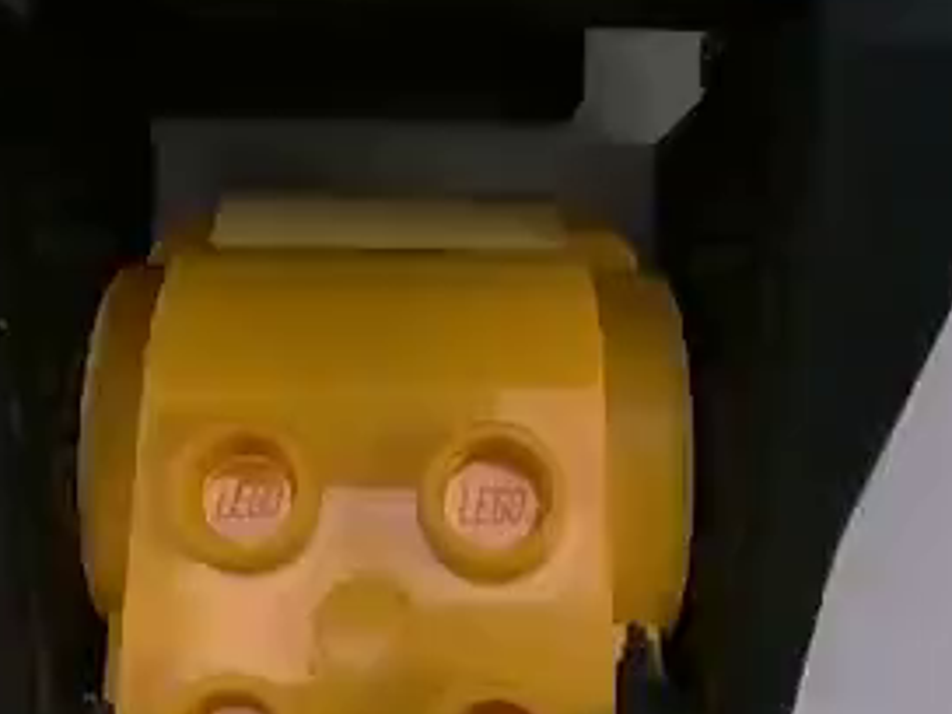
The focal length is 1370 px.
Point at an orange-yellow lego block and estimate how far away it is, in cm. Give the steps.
Pixel: (390, 432)
Endpoints: (113, 651), (617, 651)
Apparent span = 617 - 113 = 504 px
Physical span ≈ 3.2 cm
Distance from the camera = focal length × physical span / apparent span = 1370 × 3.2 / 504 = 8.7 cm
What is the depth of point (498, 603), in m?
0.09
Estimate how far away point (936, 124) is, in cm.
9.6
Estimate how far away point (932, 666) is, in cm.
14.1
